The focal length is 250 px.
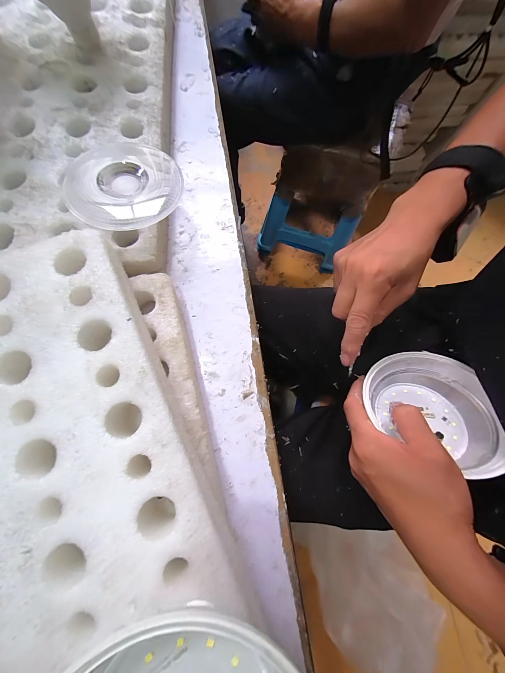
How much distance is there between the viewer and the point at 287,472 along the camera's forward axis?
30.2 cm

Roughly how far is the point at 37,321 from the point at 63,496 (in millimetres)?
127

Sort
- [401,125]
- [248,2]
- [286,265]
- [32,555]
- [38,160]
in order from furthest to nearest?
1. [286,265]
2. [401,125]
3. [248,2]
4. [38,160]
5. [32,555]

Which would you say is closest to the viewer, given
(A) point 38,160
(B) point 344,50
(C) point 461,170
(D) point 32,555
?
(D) point 32,555

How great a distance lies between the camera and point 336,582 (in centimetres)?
67.1

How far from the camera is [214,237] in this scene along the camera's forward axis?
297mm

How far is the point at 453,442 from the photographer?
8.88 inches

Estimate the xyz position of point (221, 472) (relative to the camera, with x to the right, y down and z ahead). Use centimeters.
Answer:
(-3.0, 13.2, 24.0)

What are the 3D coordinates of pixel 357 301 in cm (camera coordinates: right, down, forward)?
(9.1, -3.1, 21.3)

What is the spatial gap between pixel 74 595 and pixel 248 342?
0.723ft

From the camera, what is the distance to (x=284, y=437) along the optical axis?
334mm

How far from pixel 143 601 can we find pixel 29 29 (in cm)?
61.1

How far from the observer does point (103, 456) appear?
6.70 inches

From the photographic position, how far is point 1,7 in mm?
316

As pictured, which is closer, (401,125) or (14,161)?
(14,161)

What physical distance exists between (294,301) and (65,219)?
0.972 feet

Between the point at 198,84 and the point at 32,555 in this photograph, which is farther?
the point at 198,84

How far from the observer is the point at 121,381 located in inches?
7.22

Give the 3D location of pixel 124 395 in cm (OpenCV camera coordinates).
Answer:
(-9.4, 4.3, 18.1)

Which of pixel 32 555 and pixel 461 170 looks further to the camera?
pixel 461 170

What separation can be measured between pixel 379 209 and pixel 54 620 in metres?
1.646

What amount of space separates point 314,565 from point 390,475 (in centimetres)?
76.6

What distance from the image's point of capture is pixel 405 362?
259mm
